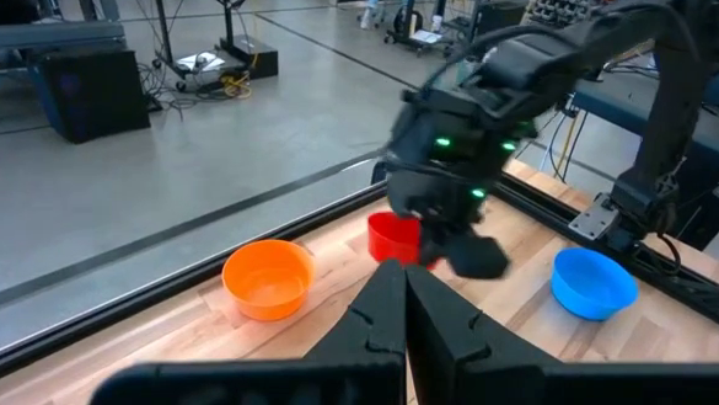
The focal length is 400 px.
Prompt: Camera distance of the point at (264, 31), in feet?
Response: approximately 14.6 ft

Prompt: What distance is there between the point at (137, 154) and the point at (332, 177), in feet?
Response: approximately 3.8 ft

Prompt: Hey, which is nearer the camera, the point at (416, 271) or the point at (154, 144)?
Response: the point at (416, 271)

